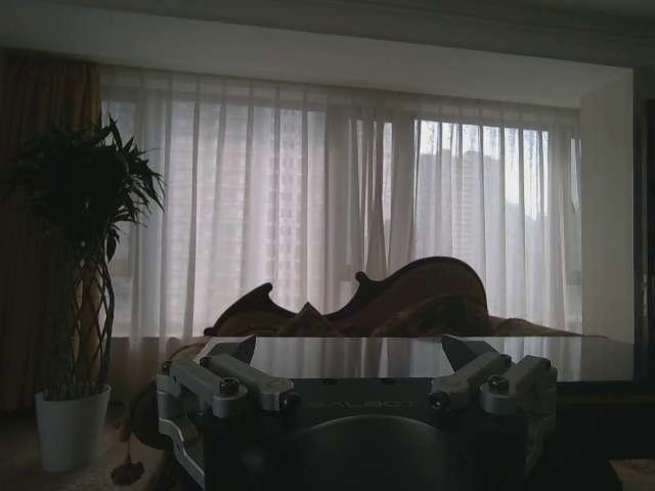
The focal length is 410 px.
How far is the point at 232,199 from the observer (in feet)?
9.41

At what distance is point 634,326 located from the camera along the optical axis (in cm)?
231.3

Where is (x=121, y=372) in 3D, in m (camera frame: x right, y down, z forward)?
(-1.409, 0.849, 2.724)

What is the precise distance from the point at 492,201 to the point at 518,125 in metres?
0.67

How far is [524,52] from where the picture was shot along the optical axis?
2227 mm

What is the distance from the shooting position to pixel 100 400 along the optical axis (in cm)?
199.0

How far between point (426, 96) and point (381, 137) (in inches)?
19.98

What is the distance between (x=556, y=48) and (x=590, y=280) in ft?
4.84

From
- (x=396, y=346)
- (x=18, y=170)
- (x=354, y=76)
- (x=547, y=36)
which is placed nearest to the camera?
(x=396, y=346)

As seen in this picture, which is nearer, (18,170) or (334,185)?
(18,170)

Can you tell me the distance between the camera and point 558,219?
10.694 feet

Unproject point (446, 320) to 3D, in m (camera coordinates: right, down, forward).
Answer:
(0.636, 0.385, 2.144)

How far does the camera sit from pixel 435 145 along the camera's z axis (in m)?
3.13

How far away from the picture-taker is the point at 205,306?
9.235 feet

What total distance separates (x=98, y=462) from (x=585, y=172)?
3.31 metres

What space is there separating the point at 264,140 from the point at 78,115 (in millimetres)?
1211

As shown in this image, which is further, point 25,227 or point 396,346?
point 25,227

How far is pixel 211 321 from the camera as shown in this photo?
2.80 meters

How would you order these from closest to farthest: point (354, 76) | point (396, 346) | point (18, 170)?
point (396, 346) → point (18, 170) → point (354, 76)

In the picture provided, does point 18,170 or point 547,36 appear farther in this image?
point 547,36

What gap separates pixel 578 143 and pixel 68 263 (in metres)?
3.71

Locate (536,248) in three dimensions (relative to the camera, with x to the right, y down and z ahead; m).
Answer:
(1.683, -0.005, 3.214)

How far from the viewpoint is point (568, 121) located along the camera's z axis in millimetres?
3303
